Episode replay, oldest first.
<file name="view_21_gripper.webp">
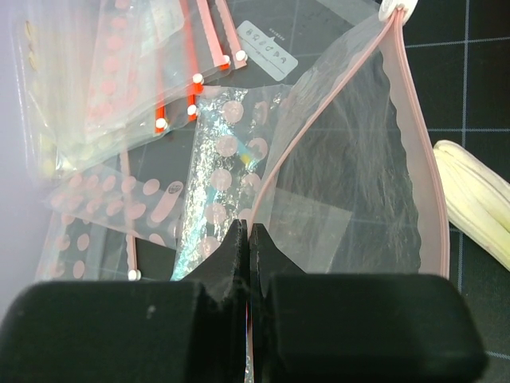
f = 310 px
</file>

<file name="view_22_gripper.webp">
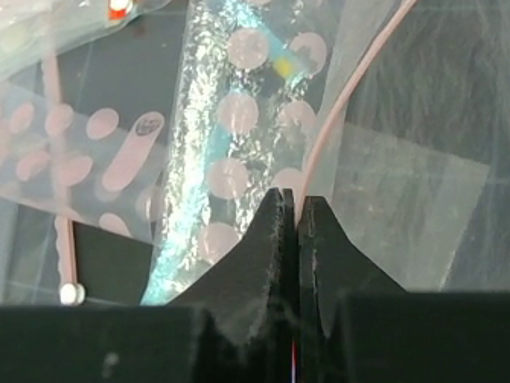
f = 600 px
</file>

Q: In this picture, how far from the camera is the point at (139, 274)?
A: 42.1 cm.
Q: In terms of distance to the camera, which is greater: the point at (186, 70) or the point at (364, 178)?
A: The point at (186, 70).
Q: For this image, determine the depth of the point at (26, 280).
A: 45.7 cm.
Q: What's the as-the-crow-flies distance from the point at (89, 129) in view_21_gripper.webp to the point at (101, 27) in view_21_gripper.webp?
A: 18.4 cm.
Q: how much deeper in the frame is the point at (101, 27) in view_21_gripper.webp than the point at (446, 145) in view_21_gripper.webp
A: 20.7 cm.
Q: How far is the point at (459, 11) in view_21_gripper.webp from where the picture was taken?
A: 35.9 cm.
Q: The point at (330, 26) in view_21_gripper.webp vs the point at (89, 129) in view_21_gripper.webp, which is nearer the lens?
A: The point at (330, 26) in view_21_gripper.webp.
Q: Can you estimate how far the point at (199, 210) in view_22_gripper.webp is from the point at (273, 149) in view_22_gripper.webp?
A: 6.3 cm.
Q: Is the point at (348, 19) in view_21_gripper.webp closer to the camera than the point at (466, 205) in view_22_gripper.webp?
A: No.
